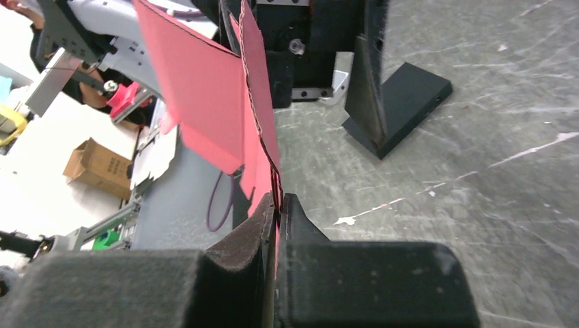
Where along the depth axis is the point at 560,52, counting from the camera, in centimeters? around 40.1 cm
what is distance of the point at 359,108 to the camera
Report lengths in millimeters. around 249 mm
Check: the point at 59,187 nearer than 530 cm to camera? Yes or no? yes
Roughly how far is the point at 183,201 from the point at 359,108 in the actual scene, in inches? around 24.9 in
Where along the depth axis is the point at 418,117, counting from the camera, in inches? around 18.3 in
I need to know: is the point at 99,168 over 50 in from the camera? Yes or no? yes
